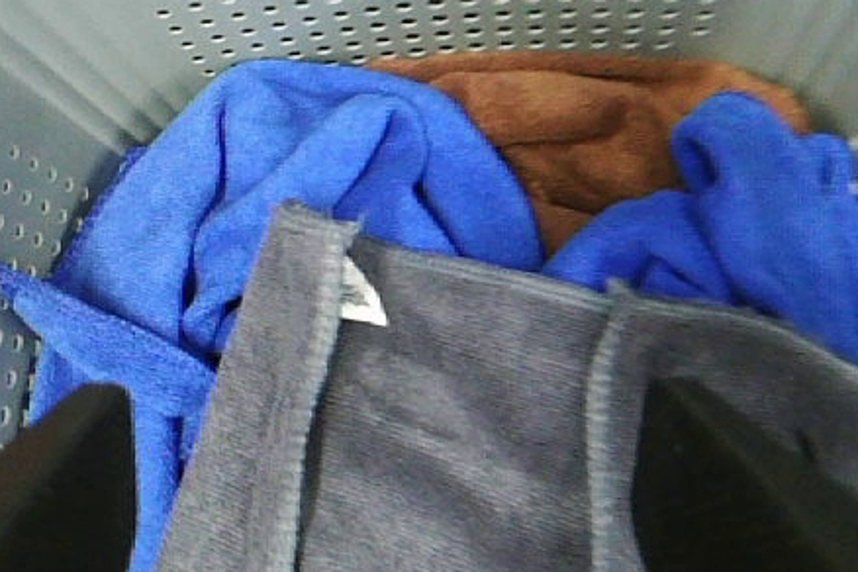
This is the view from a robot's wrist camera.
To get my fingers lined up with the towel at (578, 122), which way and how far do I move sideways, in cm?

right by 6.8 centimetres

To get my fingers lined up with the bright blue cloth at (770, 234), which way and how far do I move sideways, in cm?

right by 10.7 centimetres

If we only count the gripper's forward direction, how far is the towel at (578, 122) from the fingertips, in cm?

20.3 centimetres

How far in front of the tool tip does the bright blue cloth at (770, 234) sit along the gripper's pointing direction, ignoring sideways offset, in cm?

13.8 centimetres

